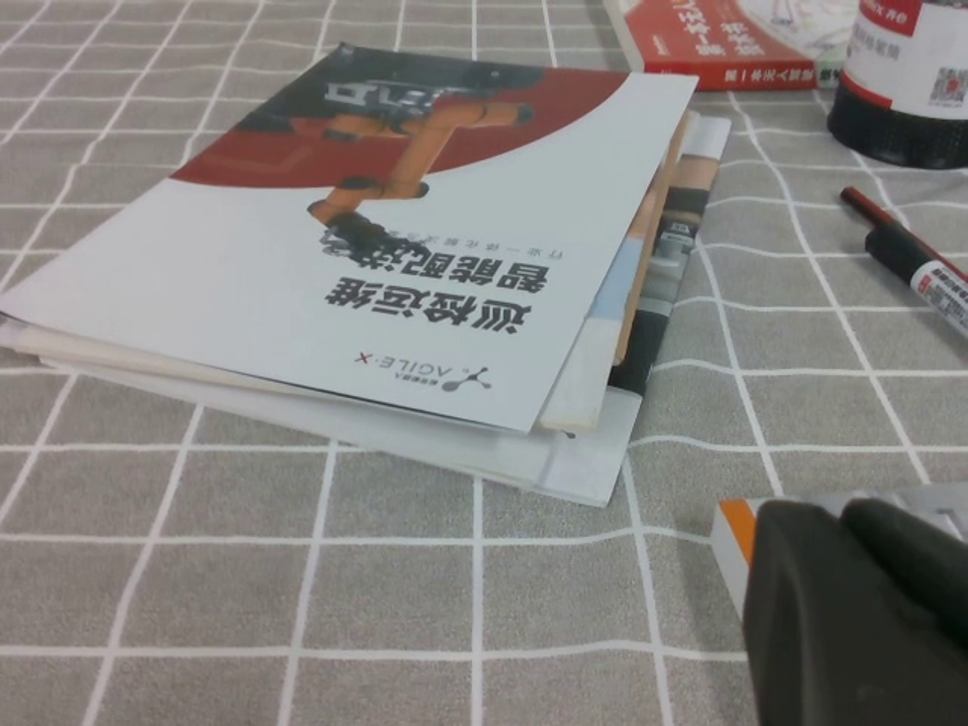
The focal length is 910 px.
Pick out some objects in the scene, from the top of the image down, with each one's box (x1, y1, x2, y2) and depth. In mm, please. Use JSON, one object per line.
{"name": "red book", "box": [603, 0, 858, 91], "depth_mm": 541}
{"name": "black marker pen", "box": [841, 188, 968, 337], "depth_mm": 366}
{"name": "white orange box", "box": [711, 482, 968, 616], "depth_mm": 266}

